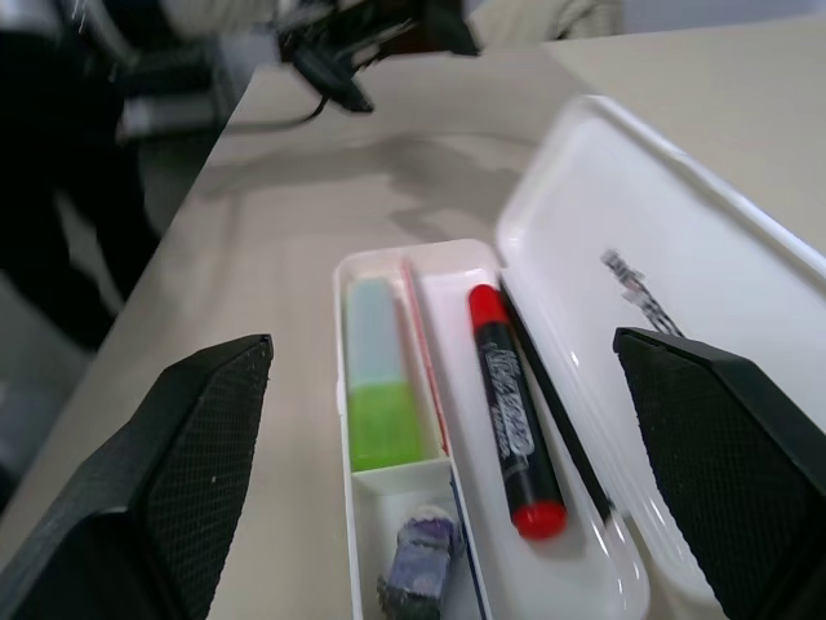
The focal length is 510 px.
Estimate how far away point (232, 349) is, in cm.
8.6
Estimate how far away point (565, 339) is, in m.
0.186
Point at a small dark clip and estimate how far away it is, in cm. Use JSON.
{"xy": [420, 562], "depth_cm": 13.5}
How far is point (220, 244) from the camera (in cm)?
30.0
